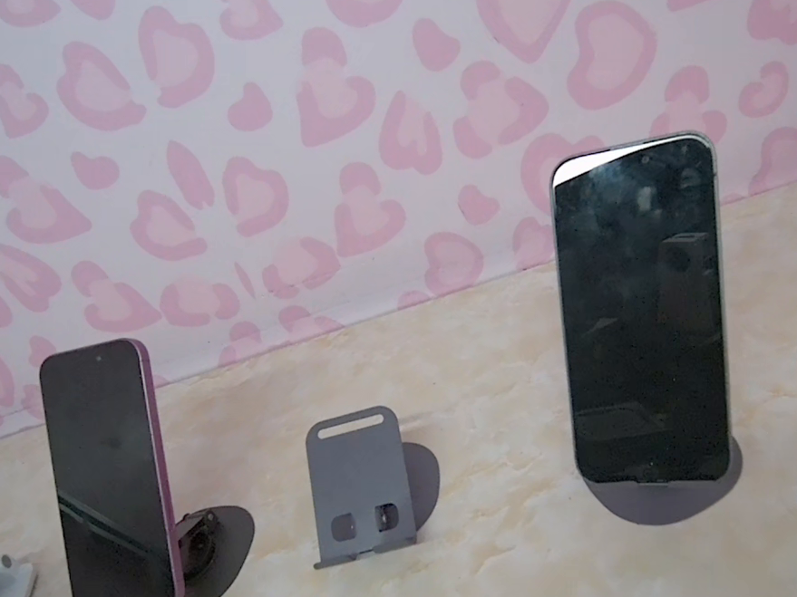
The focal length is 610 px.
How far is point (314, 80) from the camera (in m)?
0.482
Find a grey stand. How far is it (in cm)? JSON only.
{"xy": [650, 504], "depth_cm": 32.5}
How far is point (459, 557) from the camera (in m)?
0.340
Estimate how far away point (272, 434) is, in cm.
48.2
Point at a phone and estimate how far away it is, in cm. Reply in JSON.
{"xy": [632, 197], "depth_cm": 27.1}
